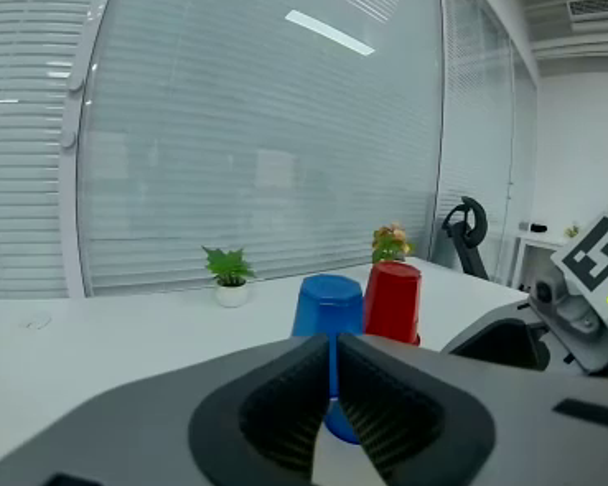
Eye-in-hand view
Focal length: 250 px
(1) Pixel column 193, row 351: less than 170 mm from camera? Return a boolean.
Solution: False
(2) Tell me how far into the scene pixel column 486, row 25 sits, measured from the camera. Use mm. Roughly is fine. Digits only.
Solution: 936
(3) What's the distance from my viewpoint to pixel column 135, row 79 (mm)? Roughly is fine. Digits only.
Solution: 354
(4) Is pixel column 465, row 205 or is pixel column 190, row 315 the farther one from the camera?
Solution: pixel column 465, row 205
